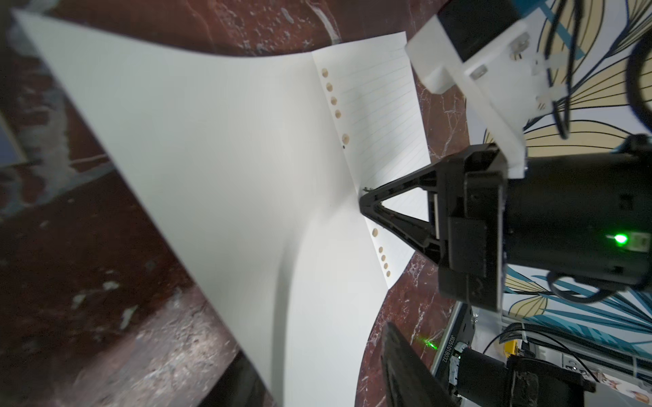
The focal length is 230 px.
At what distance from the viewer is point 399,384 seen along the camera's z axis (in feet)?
0.237

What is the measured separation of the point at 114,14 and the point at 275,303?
155mm

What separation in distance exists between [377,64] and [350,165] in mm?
99

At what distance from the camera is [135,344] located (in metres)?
0.101

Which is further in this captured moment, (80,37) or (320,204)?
(320,204)

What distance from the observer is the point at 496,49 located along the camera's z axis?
0.351ft

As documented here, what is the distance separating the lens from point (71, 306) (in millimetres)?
88

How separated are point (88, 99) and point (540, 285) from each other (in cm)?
78.5

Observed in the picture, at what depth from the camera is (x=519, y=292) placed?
1.891 ft

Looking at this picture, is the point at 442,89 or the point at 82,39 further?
the point at 442,89

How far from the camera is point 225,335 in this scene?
0.127m

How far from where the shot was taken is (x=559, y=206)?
10.3 cm

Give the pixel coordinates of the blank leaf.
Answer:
(212,140)

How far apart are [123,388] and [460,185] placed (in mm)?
185

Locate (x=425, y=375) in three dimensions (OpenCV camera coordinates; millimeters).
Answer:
(29, 47, 67)

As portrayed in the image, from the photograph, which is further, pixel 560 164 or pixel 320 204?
pixel 320 204

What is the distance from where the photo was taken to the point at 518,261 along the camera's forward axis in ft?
0.393

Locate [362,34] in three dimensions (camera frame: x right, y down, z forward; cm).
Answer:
(3.4, -14.1, 20.4)
